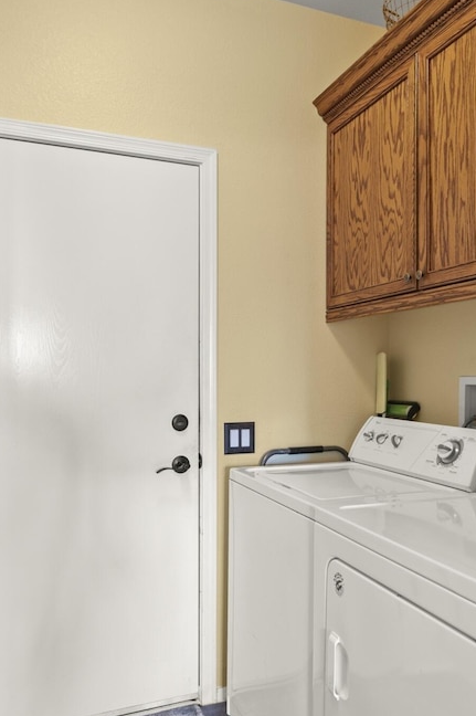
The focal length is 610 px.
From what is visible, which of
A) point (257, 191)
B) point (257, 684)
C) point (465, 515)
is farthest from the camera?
point (257, 191)

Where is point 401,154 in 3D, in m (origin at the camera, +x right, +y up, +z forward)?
(0.51, 0.63, 1.90)

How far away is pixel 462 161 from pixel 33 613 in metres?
1.91

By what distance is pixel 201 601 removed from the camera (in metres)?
2.20

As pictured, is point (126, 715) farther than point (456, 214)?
Yes

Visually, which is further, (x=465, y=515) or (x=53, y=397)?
(x=53, y=397)

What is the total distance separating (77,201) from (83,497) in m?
1.00

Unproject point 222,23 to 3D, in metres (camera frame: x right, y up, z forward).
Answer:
(-0.05, 1.21, 2.30)

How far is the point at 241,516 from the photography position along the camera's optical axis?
80.9 inches

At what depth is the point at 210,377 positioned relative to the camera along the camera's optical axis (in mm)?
2218

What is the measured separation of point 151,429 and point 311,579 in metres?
0.87

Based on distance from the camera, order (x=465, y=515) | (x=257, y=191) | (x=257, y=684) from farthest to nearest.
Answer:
(x=257, y=191), (x=257, y=684), (x=465, y=515)

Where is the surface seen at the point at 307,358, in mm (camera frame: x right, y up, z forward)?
(274, -5, 2374)

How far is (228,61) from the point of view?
230 centimetres

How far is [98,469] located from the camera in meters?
2.10

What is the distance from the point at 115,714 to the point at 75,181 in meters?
1.84

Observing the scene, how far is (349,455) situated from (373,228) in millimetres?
861

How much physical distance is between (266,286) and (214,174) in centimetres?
44

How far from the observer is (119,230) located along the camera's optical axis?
2.16 metres

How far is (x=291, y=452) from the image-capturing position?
2.30 metres

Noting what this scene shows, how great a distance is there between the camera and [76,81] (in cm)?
211

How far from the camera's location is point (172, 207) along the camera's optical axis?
2.22 m
